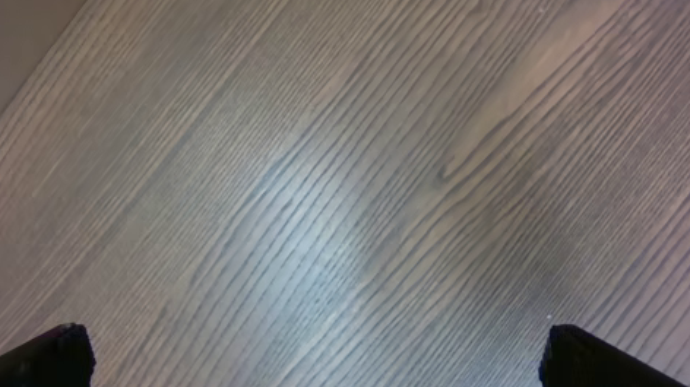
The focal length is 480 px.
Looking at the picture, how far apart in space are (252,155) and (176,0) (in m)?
0.170

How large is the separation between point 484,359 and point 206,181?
0.283m

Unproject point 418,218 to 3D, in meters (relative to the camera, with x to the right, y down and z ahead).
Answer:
(0.062, 0.021, 0.412)

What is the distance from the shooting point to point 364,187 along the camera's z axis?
1.367 ft

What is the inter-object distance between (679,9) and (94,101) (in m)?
0.525

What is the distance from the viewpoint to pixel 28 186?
17.17 inches

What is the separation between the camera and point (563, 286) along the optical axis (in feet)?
1.319

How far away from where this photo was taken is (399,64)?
16.58 inches

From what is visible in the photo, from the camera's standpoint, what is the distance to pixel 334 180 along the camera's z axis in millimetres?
419

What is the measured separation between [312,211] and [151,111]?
180 mm

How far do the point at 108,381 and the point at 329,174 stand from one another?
10.87 inches

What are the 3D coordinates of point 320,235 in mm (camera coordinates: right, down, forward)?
(-22, 37, 416)

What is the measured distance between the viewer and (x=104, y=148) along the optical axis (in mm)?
433

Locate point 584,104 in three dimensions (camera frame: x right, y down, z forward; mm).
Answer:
(200, -75, 410)

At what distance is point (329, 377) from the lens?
40.9cm

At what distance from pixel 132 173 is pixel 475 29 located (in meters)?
0.337

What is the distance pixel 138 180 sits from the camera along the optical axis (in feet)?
1.410

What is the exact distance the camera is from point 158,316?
0.421 metres
